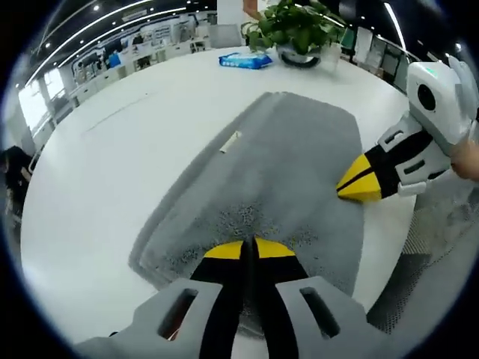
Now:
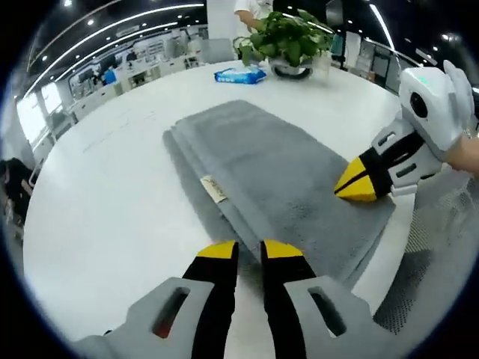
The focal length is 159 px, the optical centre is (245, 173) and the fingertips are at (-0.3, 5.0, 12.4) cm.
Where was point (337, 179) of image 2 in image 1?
[340, 176]
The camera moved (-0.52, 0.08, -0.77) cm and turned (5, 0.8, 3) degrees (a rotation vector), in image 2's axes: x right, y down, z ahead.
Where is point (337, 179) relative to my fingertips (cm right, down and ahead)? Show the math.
Match in image 1: (340, 176)
Lens distortion: too large to triangulate
Depth ≈ 17.0 cm
Right of the camera ≈ 11.1 cm
Down from the camera ≈ 0.7 cm
From the fingertips = (right, down, depth) - fingertips = (11.1, 0.7, 17.0) - (-0.3, 5.0, 12.4) = (11.4, -4.3, 4.6) cm
Between the fingers? no
